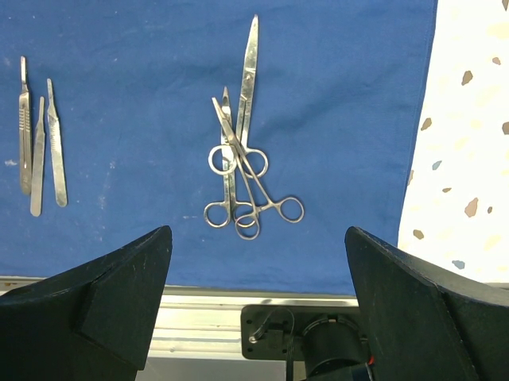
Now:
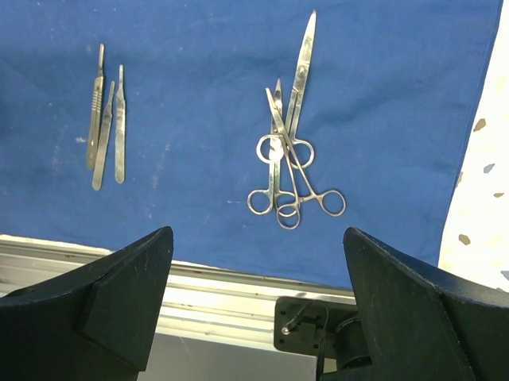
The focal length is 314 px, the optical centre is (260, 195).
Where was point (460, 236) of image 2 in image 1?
[415, 231]
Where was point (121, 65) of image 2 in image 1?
[49, 79]
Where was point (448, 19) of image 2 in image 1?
[388, 22]
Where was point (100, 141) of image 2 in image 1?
[34, 163]
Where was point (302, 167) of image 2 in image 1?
[257, 176]
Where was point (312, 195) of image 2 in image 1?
[270, 204]
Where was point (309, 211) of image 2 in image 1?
[268, 220]
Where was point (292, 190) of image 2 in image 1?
[249, 200]
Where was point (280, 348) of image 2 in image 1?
[249, 356]
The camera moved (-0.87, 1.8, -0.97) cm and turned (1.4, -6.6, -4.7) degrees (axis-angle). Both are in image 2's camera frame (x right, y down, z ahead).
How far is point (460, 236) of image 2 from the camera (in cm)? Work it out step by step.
In image 1: (415, 231)
Lens distortion: small
Corrected for the turn = (415, 231) rotated by (-1.4, 6.6, 4.7) degrees = (459, 257)
Shift in y = 257 - 236 = 21 px
Pixels from centre = 257 - 195 = 62 px
Depth = (focal length * move down - pixels from centre * move ahead) / shift = (314 * 1.8 - 62 * (-0.97)) / 21 = (565.2 - (-60.14)) / 21 = 625.34 / 21 = 29.8 cm
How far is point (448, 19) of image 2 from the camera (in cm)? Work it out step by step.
In image 1: (388, 22)
Lens distortion: small
Corrected for the turn = (388, 22) rotated by (-1.4, 6.6, 4.7) degrees = (445, 35)
Shift in y = 35 - 19 = 16 px
Pixels from centre = 35 - 195 = -160 px
Depth = (focal length * move down - pixels from centre * move ahead) / shift = (314 * 1.8 - (-160) * (-0.97)) / 16 = (565.2 - 155.2) / 16 = 410 / 16 = 25.6 cm
